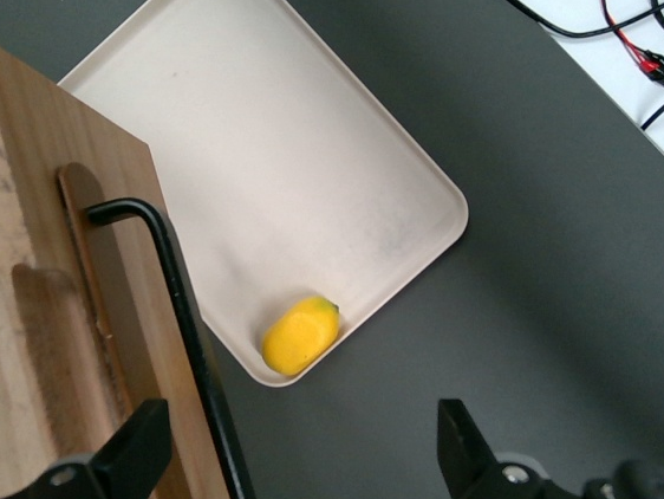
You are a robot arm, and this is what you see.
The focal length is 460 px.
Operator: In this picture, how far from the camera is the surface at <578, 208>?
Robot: Approx. 17.4 inches.
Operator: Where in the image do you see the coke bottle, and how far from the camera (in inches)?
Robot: The camera can't see the coke bottle from here.
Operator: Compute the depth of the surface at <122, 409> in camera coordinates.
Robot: Approx. 6.4 inches.
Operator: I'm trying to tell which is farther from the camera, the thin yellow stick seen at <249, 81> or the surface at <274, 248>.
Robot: There isn't a thin yellow stick in this view.
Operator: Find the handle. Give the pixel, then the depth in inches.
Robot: <187, 322>, 7.3 inches
